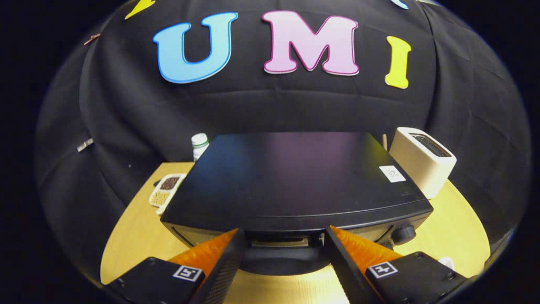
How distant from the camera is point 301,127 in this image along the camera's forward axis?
0.670m

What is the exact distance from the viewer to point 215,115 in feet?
2.068

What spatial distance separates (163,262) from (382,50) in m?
0.879

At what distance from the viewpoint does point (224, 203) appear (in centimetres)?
16.7

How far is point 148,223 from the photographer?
335 mm

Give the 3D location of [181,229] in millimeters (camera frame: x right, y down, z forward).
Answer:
(-95, 90, 146)

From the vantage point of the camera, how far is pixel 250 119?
2.127 ft

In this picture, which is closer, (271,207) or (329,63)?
(271,207)

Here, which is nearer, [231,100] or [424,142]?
[424,142]

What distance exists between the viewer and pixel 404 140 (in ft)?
1.268

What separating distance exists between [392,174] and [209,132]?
0.646 meters

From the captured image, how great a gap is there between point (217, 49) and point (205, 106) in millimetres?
254

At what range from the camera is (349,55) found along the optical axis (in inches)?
19.99

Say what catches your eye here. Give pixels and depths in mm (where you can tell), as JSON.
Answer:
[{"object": "small white bottle", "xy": [200, 144]}, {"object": "pale wooden table", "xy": [281, 301]}, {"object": "round dark knob", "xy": [403, 234], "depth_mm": 130}, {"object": "shallow white tray", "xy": [165, 190], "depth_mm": 437}, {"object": "small white sticker", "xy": [392, 174], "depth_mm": 183}, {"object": "door handle", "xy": [281, 262]}]

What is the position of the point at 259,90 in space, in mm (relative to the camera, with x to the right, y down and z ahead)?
(-41, -255, 590)

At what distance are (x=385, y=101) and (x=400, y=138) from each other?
0.316 m

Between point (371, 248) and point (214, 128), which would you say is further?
point (214, 128)

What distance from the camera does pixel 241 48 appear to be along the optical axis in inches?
19.54
